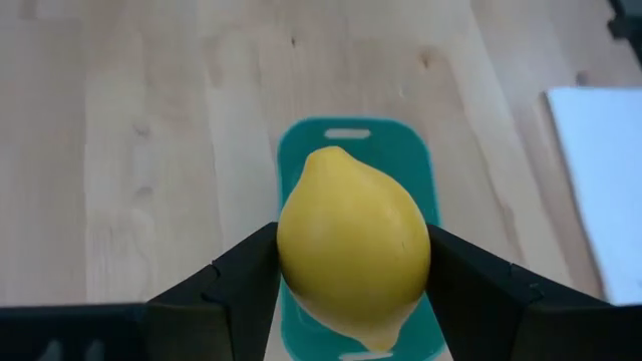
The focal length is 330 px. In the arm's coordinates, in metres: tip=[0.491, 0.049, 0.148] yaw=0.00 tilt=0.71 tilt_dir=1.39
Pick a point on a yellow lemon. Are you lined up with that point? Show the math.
Yellow lemon: at (353, 241)
Where the gripper would land, going straight down: (353, 240)
Offset right in the picture: about -0.008 m
Offset up in the picture: about -0.006 m
Picture right, in the arm's axes = (cos(yaw), sin(yaw)) = (cos(0.00), sin(0.00)) = (1.000, 0.000)
Picture up, in the arm's axes = (-sin(yaw), cos(yaw)) = (0.000, 1.000)
Move = offset right * picture right + offset up * picture up = -0.008 * (1.000, 0.000) + (-0.006) * (0.000, 1.000) = (-0.008, -0.006) m
Goal = tip + move = (0.491, 0.049) + (-0.008, -0.006) = (0.483, 0.043) m
Length of the move = sqrt((-0.008)^2 + (-0.006)^2) = 0.010 m
Lined up (within 0.02 m)? 0.010 < 0.02, so yes
